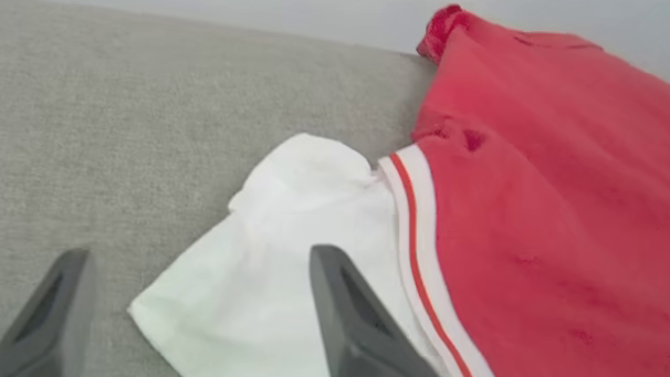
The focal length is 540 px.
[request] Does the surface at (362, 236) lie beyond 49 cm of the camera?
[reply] no
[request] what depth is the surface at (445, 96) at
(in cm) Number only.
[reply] 33
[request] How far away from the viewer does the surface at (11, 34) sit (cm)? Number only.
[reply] 29
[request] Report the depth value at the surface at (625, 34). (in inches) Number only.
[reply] 25
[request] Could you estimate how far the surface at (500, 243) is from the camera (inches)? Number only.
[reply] 10
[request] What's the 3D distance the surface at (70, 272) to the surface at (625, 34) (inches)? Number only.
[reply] 26
